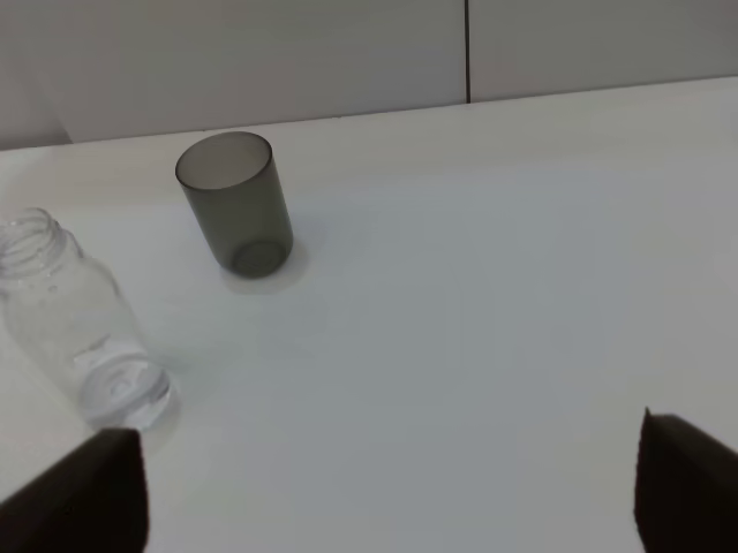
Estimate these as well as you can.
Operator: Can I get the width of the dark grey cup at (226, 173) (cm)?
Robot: About 6.0 cm
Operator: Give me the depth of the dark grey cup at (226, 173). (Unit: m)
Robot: About 0.511 m
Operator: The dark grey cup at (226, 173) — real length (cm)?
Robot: About 10.5 cm
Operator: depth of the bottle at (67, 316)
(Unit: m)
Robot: About 0.406 m
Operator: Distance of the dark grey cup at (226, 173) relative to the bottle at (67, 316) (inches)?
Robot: About 6.3 in
